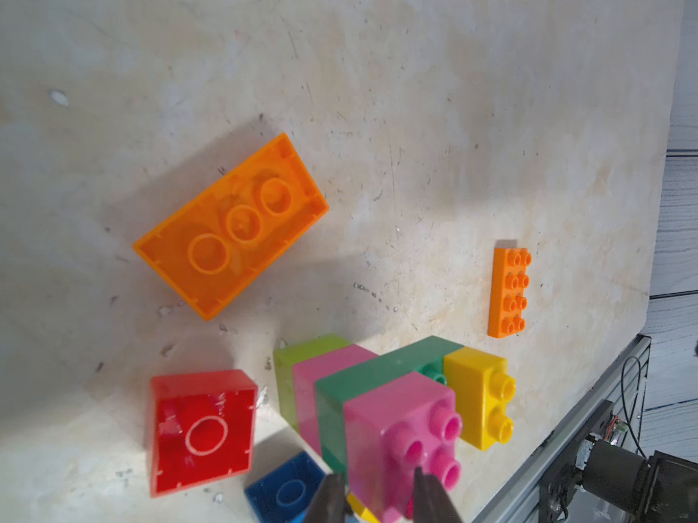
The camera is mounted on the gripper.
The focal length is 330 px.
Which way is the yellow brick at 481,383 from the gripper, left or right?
Right
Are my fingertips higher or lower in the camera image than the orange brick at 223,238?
Lower
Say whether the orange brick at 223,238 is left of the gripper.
Yes
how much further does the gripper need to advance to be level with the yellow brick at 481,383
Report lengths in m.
Roughly 0.028m
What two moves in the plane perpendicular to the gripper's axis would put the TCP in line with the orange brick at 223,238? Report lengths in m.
Left: 0.051m, up: 0.054m
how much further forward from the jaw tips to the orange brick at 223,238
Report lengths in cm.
Roughly 4.9cm
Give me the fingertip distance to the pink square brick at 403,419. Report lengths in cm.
Roughly 2.2cm
